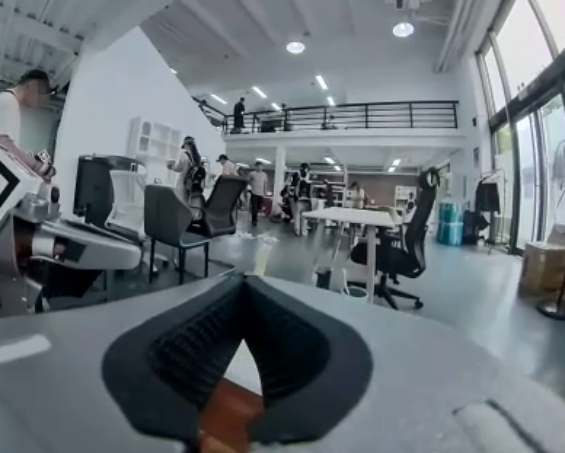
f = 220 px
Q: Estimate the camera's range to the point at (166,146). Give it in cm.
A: Approx. 345.5 centimetres.
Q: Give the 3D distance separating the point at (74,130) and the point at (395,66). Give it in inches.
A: Approx. 296.6 inches.
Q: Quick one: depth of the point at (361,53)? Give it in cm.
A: Approx. 511.2 centimetres.
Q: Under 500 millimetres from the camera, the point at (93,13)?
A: No.
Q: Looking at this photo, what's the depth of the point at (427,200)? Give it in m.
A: Approx. 1.541 metres.
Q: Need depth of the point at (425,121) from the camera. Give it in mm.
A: Approx. 5037 millimetres.
